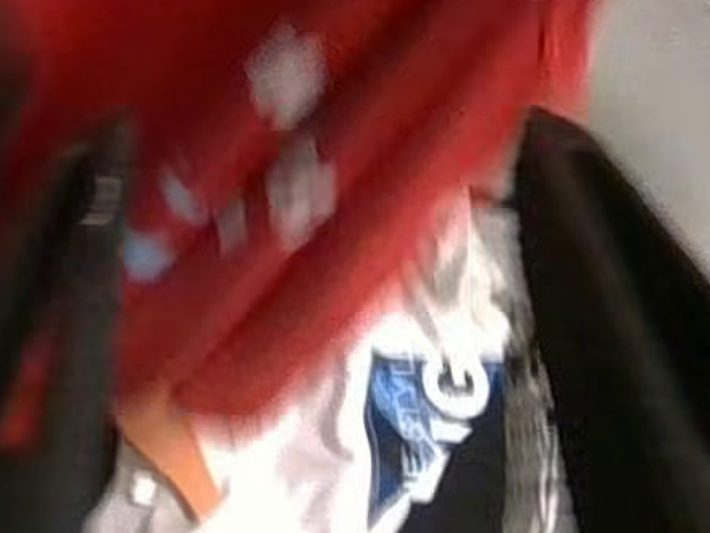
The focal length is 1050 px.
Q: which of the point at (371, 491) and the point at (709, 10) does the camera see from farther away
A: The point at (709, 10)
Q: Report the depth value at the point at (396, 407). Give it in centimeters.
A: Around 72.2 cm
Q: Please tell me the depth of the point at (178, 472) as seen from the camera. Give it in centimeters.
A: Around 65.9 cm
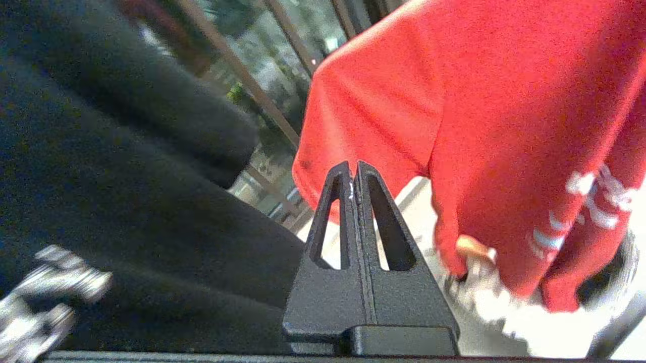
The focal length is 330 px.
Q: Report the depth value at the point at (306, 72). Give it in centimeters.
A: Around 74.2 cm
